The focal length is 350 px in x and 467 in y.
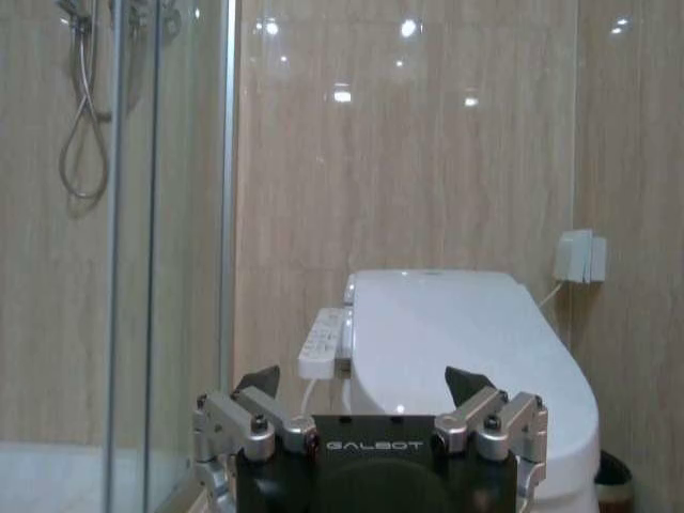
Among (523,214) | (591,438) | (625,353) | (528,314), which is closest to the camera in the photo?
(591,438)

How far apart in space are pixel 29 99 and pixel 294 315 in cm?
98.4

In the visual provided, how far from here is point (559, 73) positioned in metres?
1.04

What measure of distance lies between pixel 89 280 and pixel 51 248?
0.14 meters

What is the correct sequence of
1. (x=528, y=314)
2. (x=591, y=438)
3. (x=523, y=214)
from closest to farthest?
(x=591, y=438)
(x=528, y=314)
(x=523, y=214)

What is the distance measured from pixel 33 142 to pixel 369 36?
1.09m

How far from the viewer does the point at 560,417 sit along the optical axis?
1.325ft

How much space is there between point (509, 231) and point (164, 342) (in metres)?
0.97

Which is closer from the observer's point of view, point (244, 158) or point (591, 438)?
point (591, 438)

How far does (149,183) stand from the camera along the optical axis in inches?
27.17

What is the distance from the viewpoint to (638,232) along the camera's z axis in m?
0.79

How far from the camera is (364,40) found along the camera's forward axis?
1084mm

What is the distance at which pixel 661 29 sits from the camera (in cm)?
74.4

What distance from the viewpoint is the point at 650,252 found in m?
0.75

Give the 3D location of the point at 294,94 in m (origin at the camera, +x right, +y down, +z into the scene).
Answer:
(-0.165, -0.397, 1.089)

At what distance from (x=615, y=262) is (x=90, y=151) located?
5.001ft

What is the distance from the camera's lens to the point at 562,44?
3.413 feet

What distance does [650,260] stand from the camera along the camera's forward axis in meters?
0.75

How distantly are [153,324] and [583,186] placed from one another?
1.15m

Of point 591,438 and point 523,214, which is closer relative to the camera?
point 591,438

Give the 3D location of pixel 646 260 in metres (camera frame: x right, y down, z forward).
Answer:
(0.667, -0.003, 0.764)

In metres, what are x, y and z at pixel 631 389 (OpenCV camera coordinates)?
(0.659, 0.221, 0.794)
